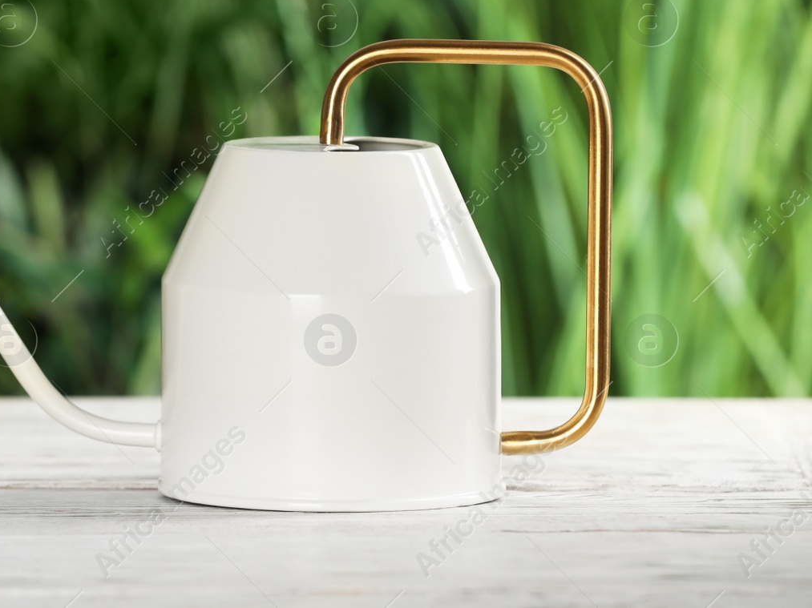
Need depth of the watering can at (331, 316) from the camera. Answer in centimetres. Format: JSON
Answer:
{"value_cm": 70.8}
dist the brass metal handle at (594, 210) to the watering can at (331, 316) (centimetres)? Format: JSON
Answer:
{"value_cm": 12.6}
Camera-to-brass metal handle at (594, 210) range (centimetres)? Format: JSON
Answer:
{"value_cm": 76.3}
